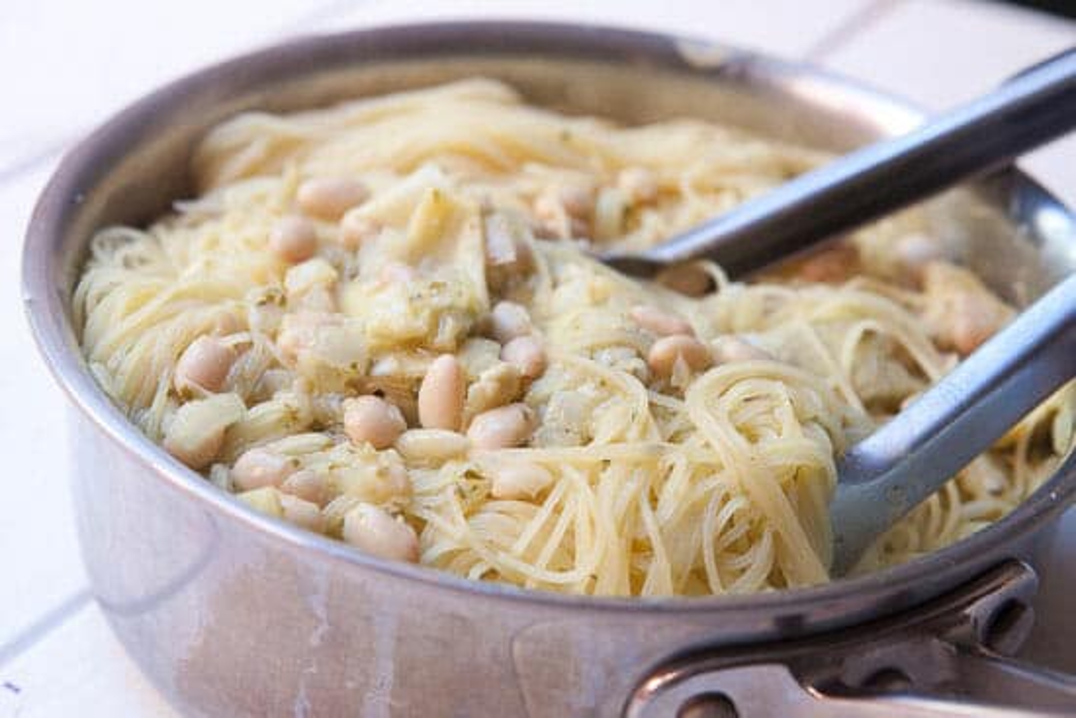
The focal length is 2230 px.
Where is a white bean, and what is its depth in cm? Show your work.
Pixel: (202, 429)
Endpoints: (175, 456), (235, 394)
Span in the image = √((235 − 175)² + (456 − 394)²) = 86 px
Real span ≈ 1.7 cm
Distance = focal length × real span / span in the image = 2230 × 1.7 / 86 = 44.1 cm
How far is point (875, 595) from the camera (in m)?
0.391
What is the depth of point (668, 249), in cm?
52.8
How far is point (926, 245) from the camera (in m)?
0.563
